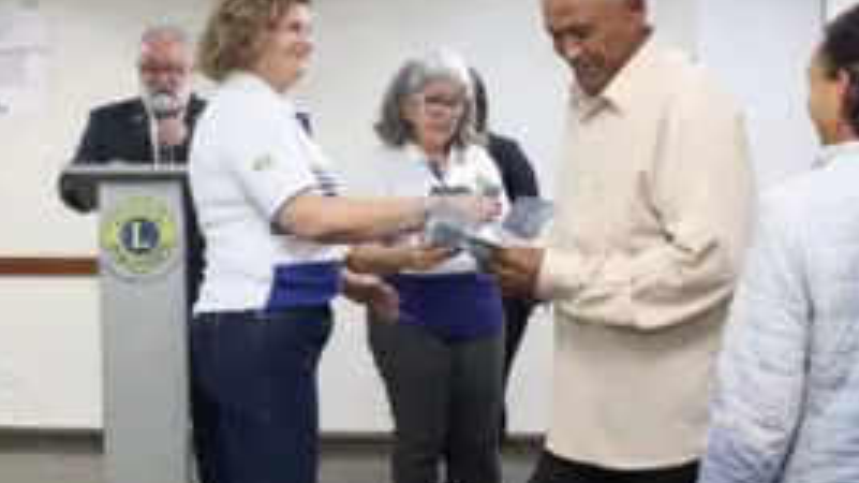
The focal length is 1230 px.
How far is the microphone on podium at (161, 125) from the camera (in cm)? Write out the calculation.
Opposite edges: (164, 90), (165, 163)
True span ≈ 22.8 cm
Span in pixels = √((165 - 164)² + (163 - 90)²) = 73 px
Depth = focal length × true span / span in pixels = 1230 × 22.8 / 73 = 384.2 cm
